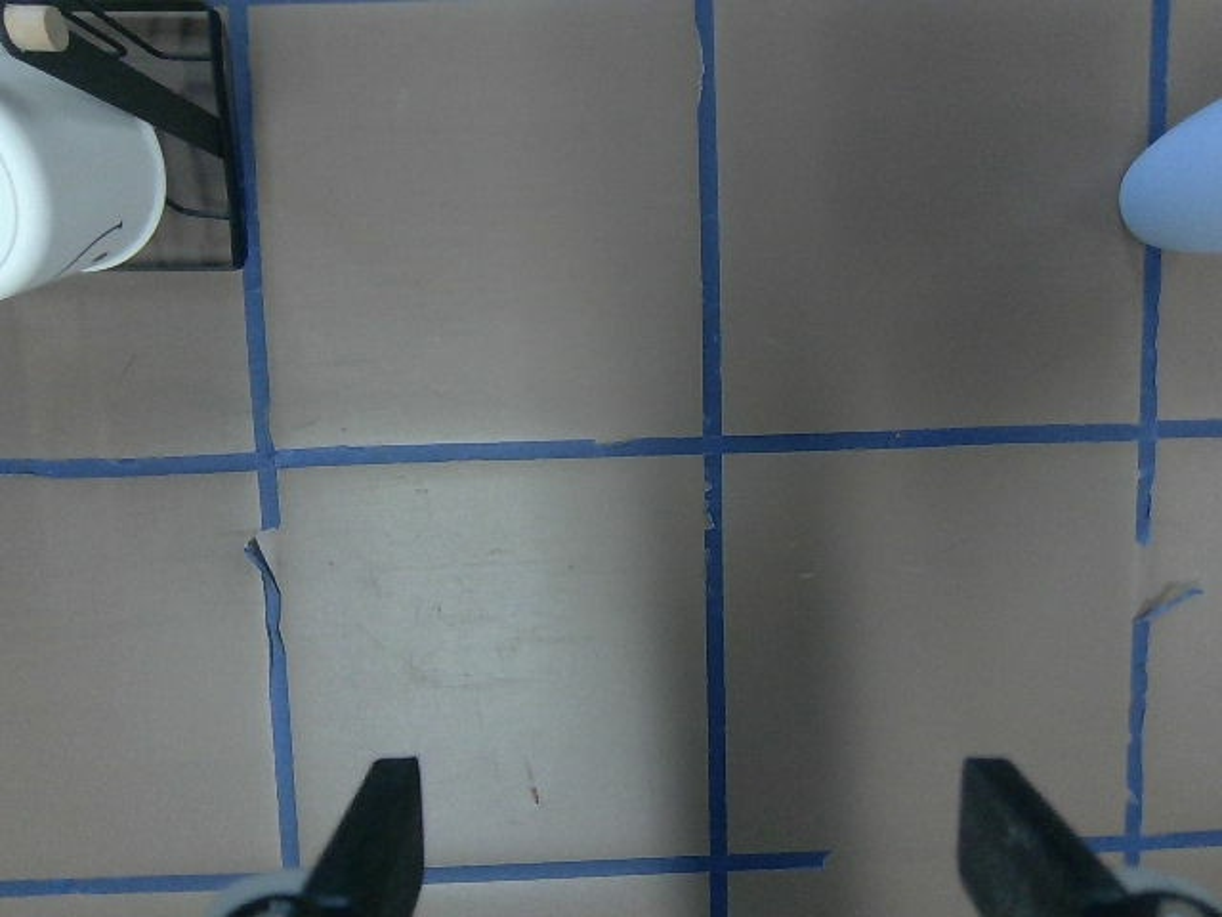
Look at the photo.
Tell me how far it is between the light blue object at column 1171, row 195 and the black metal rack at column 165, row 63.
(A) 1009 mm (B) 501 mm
(B)

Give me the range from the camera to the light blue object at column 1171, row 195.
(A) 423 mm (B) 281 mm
(A)

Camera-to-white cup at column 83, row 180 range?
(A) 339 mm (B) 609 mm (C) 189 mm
(A)

